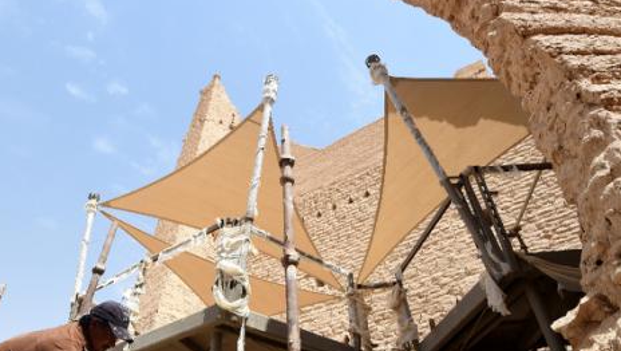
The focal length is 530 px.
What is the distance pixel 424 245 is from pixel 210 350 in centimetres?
733

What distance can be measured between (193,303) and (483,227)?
1015 cm

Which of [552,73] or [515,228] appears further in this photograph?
[515,228]

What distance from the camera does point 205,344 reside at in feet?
16.6

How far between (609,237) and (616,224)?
0.23ft

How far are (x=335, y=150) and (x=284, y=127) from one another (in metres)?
13.5

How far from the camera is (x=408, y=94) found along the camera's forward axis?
20.4 feet

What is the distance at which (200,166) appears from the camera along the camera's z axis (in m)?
7.55

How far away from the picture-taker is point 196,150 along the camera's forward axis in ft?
59.0

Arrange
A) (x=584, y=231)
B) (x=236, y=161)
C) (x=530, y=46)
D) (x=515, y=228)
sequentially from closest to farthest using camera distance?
1. (x=584, y=231)
2. (x=530, y=46)
3. (x=515, y=228)
4. (x=236, y=161)

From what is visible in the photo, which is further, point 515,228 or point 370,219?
point 370,219

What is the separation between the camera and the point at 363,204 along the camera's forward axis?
13.7m

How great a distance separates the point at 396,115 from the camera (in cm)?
664

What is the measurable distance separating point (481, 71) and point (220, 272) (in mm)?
14556

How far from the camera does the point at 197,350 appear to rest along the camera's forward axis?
16.9ft

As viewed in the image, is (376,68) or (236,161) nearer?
(376,68)

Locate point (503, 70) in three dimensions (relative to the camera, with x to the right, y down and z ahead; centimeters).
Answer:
(109, -59, 299)

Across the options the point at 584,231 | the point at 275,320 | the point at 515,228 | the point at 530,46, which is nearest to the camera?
the point at 584,231

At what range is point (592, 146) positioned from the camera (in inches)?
86.3

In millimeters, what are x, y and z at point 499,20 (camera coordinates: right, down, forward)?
(1034, -845, 2897)

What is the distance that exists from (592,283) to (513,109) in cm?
462

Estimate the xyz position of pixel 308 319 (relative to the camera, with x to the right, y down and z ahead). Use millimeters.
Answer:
(-46, 3120, 11665)

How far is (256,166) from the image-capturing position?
5490 millimetres
